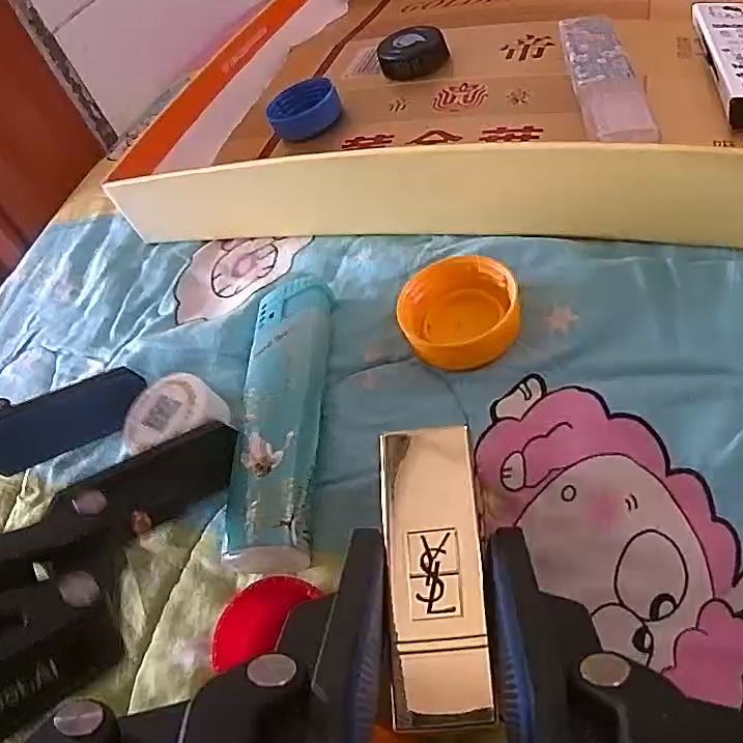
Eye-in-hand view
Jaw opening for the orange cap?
~3.1 cm

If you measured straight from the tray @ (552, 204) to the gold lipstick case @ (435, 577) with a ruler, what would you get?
~10.2 cm

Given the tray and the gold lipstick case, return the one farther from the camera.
The tray

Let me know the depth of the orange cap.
~16.2 cm

